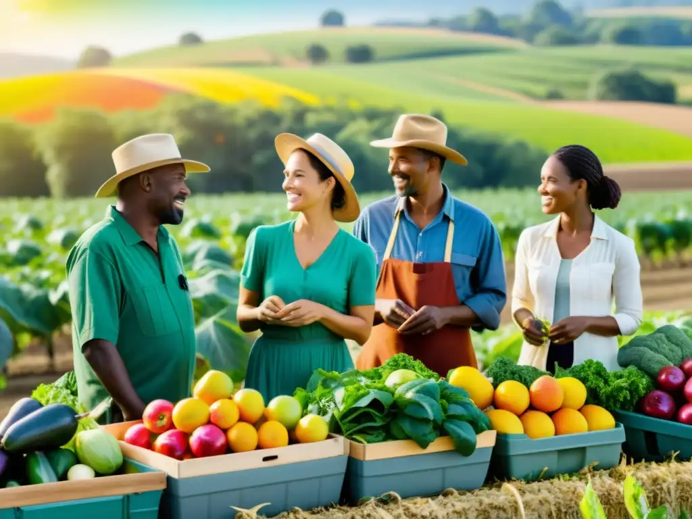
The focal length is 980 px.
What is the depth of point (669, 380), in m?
3.867
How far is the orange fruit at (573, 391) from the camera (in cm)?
364.6
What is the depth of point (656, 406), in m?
3.818
